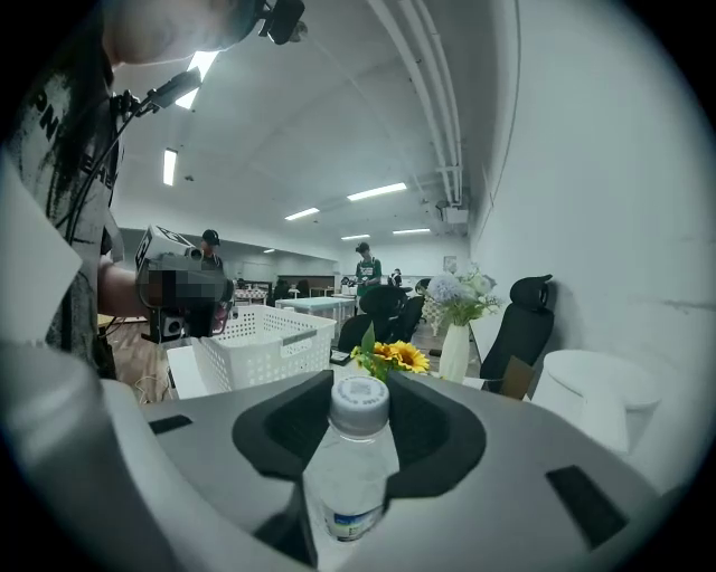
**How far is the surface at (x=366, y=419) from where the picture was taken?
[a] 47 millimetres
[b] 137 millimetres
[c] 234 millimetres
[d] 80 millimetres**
[d] 80 millimetres

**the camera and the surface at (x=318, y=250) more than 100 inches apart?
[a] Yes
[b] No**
[a] Yes

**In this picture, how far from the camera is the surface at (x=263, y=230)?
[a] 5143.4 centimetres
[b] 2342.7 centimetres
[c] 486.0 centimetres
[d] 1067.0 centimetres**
[c] 486.0 centimetres

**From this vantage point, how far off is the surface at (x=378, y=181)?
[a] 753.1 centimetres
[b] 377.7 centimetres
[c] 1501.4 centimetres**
[b] 377.7 centimetres

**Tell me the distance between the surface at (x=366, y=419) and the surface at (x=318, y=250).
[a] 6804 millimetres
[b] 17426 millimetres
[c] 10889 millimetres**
[a] 6804 millimetres

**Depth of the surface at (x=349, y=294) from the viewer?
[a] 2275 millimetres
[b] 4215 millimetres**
[b] 4215 millimetres

